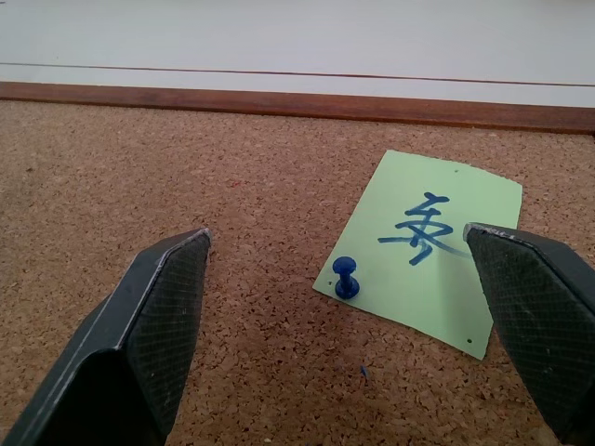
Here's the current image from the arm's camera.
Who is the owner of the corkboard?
The photo cannot tell us that.
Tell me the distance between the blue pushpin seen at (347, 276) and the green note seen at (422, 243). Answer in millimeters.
32 mm
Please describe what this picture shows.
The picture shows a pale green piece of paper with blue handwriting, held by a blue pushpin on a brown cork surface, with two dark gripper fingers in the foreground.
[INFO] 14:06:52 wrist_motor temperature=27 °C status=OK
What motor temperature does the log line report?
27 °C
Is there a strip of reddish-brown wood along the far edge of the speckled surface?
Yes, there is.
